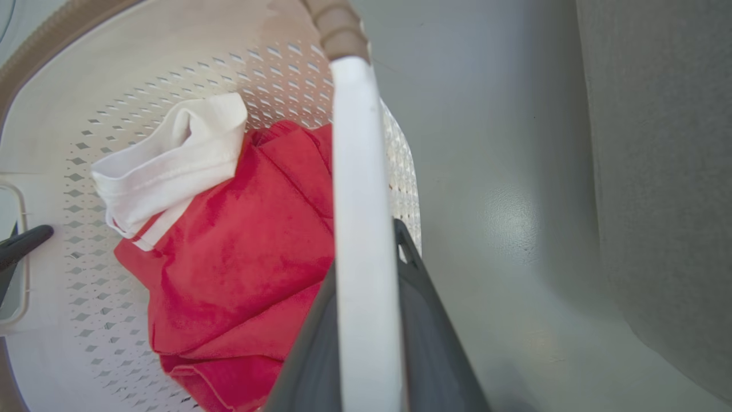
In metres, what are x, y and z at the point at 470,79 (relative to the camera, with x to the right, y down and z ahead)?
(0.148, -0.177, 0.390)

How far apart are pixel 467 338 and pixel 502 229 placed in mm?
154

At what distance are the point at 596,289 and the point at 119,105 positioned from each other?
49.0 cm

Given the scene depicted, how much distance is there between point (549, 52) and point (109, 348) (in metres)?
0.557

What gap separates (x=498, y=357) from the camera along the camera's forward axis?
1.177ft

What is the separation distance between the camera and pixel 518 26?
1.221ft

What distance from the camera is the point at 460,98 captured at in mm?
392

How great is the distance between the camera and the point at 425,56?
0.416 metres

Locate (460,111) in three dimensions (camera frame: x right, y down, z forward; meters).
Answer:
(0.134, -0.132, 0.390)

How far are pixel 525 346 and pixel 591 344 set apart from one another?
7.3 cm

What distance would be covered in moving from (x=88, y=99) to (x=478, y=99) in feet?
1.326

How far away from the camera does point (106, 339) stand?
0.203m

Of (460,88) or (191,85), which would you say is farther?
(460,88)

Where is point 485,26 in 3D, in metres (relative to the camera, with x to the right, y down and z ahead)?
(0.171, -0.255, 0.389)

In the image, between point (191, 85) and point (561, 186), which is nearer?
point (191, 85)

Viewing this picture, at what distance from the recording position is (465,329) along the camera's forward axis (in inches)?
14.79

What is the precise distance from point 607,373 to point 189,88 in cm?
50.9

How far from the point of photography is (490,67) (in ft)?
1.252

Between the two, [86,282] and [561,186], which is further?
[561,186]

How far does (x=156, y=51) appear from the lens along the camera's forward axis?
0.509ft

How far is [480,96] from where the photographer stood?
383mm
